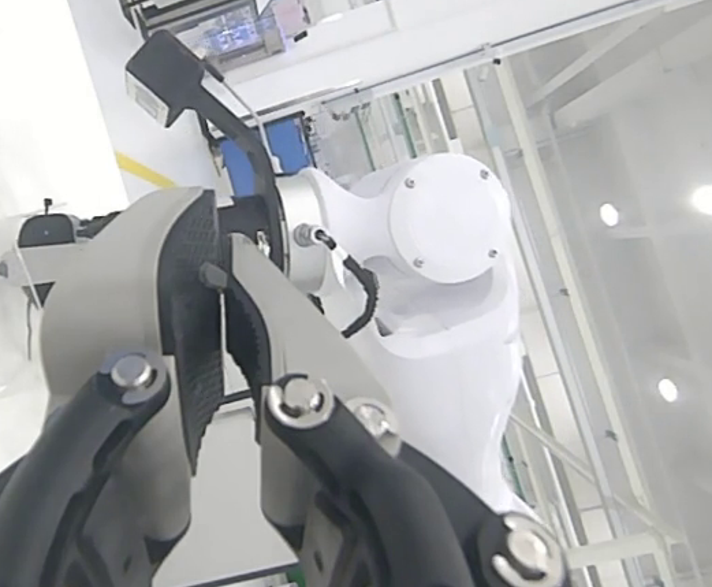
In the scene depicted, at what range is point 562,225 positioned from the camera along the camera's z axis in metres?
5.673

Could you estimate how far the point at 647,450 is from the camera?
558.2cm

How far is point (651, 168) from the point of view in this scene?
15.357 feet

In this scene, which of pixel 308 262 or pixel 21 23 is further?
pixel 21 23

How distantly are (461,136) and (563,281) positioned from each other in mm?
1518

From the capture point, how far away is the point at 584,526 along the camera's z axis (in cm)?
596.9

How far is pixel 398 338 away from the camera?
393 millimetres

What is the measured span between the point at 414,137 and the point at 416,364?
18.295 ft

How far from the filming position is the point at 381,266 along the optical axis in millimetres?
372

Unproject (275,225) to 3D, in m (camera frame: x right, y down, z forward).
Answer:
(-0.046, -0.039, 0.345)

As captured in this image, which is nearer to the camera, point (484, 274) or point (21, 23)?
point (484, 274)

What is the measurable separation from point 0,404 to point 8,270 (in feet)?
0.278

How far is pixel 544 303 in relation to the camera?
5.622 m

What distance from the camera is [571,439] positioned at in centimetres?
596.5

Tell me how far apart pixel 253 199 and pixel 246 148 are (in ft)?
0.099

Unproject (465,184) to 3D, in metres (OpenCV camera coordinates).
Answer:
(0.059, -0.063, 0.363)
